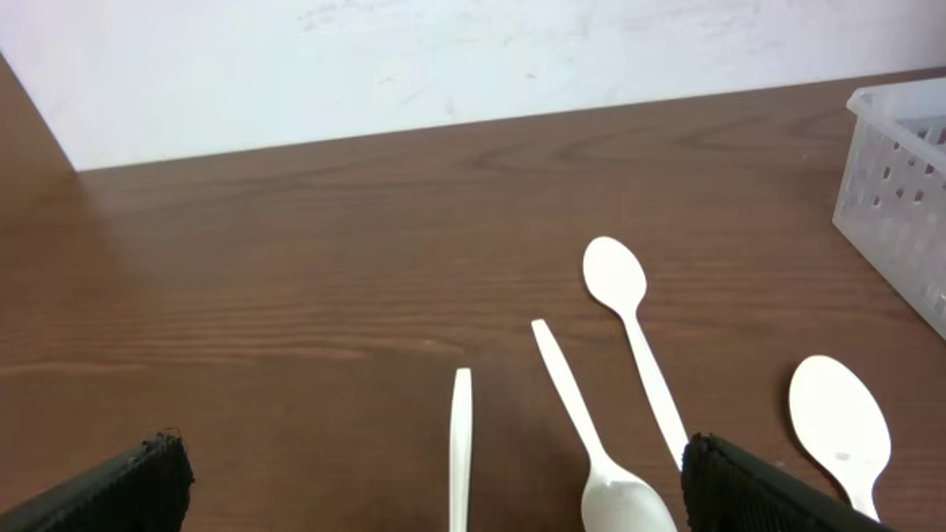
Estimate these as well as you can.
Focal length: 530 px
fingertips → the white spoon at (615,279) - 28.2 centimetres
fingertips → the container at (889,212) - 34.5 centimetres
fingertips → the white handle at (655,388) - 22.6 centimetres
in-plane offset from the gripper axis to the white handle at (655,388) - right 12.2 centimetres, down 10.6 centimetres
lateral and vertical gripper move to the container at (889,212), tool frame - right 26.6 centimetres, down 2.7 centimetres
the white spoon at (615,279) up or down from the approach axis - down
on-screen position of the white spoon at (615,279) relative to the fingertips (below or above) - above
